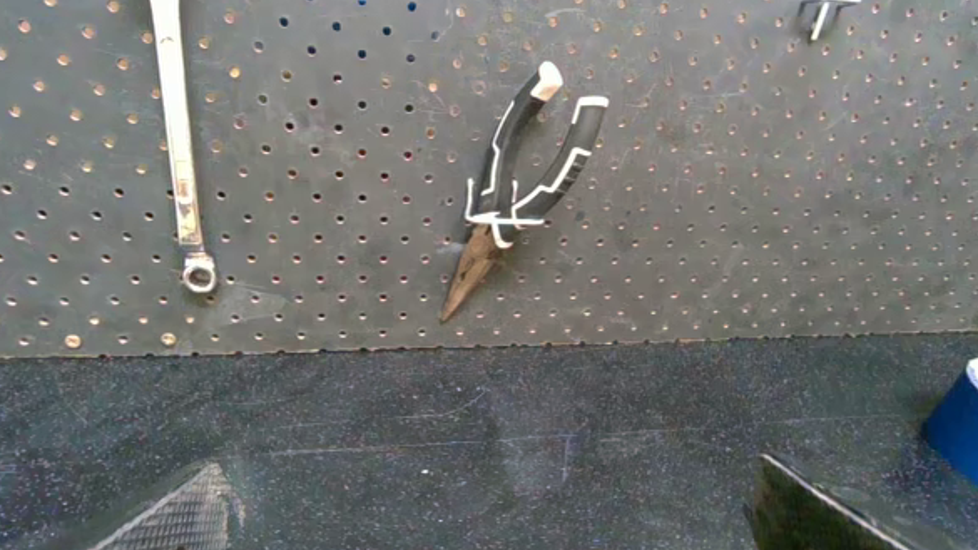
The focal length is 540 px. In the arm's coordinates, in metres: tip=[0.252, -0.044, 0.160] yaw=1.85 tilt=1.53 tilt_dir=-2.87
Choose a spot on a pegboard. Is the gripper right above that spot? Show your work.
Pegboard: pixel (793, 204)
Going straight down, the gripper lands: below the image
Offset right in the image ≈ 0.208 m
Offset up in the image ≈ 0.308 m
Image right, in the arm's axes = (cos(yaw), sin(yaw)) = (cos(1.85), sin(1.85)) = (-0.276, 0.961)
Image up, in the arm's axes = (-sin(yaw), cos(yaw)) = (-0.961, -0.276)
Move = offset right × image right + offset up × image up = 0.208 × (-0.276, 0.961) + 0.308 × (-0.961, -0.276) = (-0.353, 0.115) m
Goal = tip + move = (0.252, -0.044) + (-0.353, 0.115) = (-0.101, 0.071) m
Length of the move = √((-0.353)² + 0.115²) = 0.371 m
Lined up (within 0.02 m)? 0.371 ≥ 0.02, so no
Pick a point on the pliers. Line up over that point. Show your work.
Pliers: pixel (504, 213)
Going straight down, the gripper lands: below the image
Offset right in the image ≈ 0.006 m
Offset up in the image ≈ 0.234 m
Image right, in the arm's axes = (cos(yaw), sin(yaw)) = (cos(1.85), sin(1.85)) = (-0.276, 0.961)
Image up, in the arm's axes = (-sin(yaw), cos(yaw)) = (-0.961, -0.276)
Move = offset right × image right + offset up × image up = 0.006 × (-0.276, 0.961) + 0.234 × (-0.961, -0.276) = (-0.227, -0.059) m
Goal = tip + move = (0.252, -0.044) + (-0.227, -0.059) = (0.025, -0.103) m
Length of the move = √((-0.227)² + (-0.059)²) = 0.235 m
Lined up before the move (within 0.02 m)? 0.235 ≥ 0.02, so no
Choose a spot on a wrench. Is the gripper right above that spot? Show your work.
Wrench: pixel (198, 266)
Going straight down, the gripper lands: below the image
Offset right in the image ≈ -0.164 m
Offset up in the image ≈ 0.199 m
Image right, in the arm's axes = (cos(yaw), sin(yaw)) = (cos(1.85), sin(1.85)) = (-0.276, 0.961)
Image up, in the arm's axes = (-sin(yaw), cos(yaw)) = (-0.961, -0.276)
Move = offset right × image right + offset up × image up = -0.164 × (-0.276, 0.961) + 0.199 × (-0.961, -0.276) = (-0.146, -0.213) m
Goal = tip + move = (0.252, -0.044) + (-0.146, -0.213) = (0.106, -0.257) m
Length of the move = √((-0.146)² + (-0.213)²) = 0.258 m
Lined up (within 0.02 m)? 0.258 ≥ 0.02, so no
